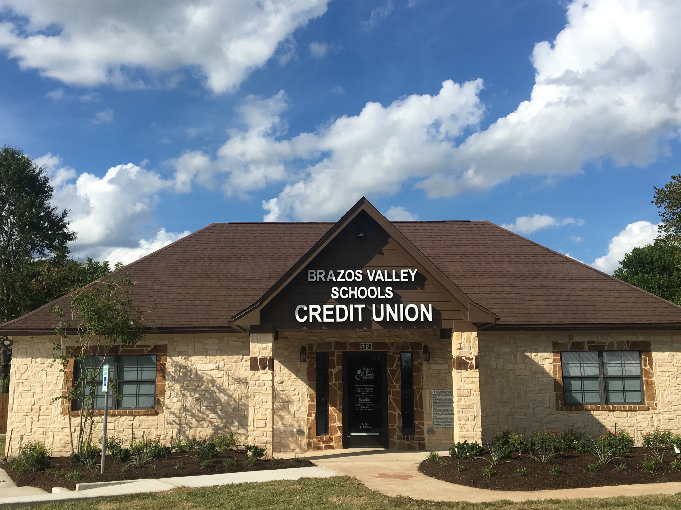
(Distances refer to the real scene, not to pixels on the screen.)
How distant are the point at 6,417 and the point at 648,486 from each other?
26.2 metres

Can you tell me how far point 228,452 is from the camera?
1536 cm

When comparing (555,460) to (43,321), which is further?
(43,321)

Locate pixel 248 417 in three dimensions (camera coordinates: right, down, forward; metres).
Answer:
(-2.22, 3.93, 15.42)

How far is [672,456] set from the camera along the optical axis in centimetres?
1350

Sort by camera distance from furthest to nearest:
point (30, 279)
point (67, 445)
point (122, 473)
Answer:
1. point (30, 279)
2. point (67, 445)
3. point (122, 473)

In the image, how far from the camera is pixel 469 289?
18.5 metres

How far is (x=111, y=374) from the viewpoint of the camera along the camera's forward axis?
54.2 feet

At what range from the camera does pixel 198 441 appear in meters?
16.2

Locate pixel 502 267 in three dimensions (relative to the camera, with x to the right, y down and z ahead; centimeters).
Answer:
(516, 39, 2015)

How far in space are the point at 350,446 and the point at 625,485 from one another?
7.55m

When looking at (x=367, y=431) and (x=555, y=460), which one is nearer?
(x=555, y=460)

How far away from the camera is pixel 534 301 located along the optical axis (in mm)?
17874

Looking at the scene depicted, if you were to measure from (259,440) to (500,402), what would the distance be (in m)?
6.39

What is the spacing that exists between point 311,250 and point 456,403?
481cm

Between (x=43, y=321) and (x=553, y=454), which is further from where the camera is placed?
(x=43, y=321)

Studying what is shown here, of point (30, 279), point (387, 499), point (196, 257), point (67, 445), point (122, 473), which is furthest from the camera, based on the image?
point (30, 279)

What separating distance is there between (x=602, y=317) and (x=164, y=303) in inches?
472

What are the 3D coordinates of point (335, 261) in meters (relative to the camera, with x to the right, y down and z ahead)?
(-0.12, 0.16, 15.12)

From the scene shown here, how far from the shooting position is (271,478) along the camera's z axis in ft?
39.5

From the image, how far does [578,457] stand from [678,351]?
5877 millimetres

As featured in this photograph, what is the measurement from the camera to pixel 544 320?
1682 centimetres

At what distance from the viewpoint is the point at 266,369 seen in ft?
48.1
